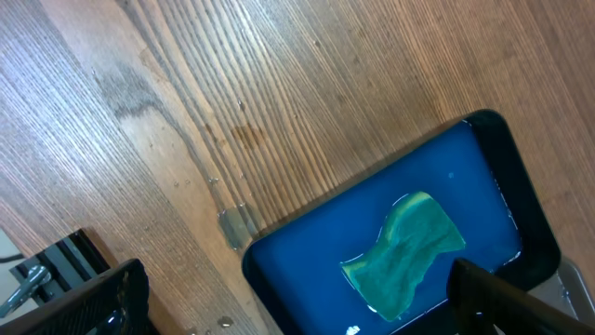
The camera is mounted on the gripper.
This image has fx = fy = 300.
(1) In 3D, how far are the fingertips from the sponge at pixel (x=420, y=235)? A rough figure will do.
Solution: ~22 cm.
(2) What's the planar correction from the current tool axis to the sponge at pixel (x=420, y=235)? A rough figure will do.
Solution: Right 12 cm and down 11 cm.
